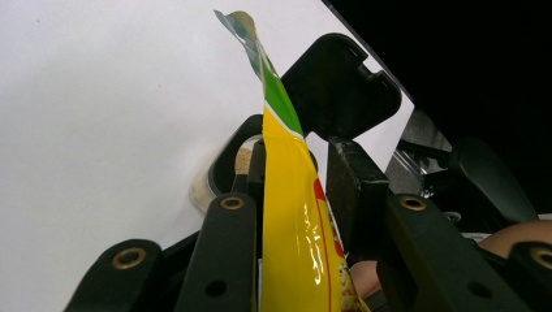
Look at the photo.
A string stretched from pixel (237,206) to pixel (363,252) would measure 40 mm.
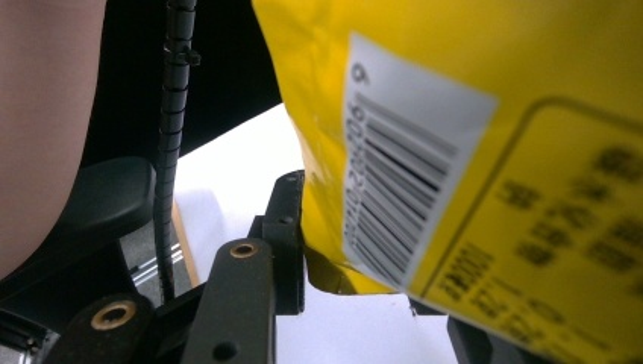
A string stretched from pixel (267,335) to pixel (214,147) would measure 348 mm.
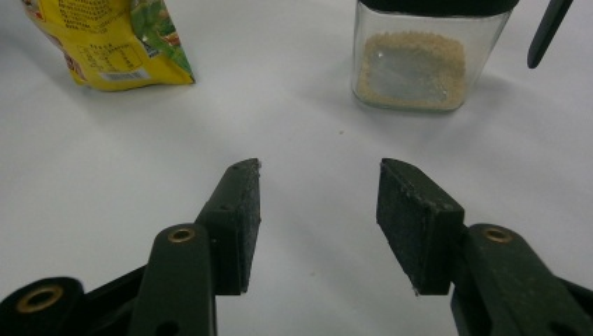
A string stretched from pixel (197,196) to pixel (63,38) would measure 134 mm.
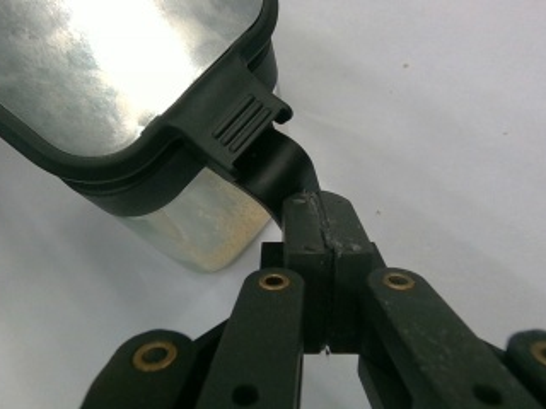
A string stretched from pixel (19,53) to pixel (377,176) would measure 137 mm.
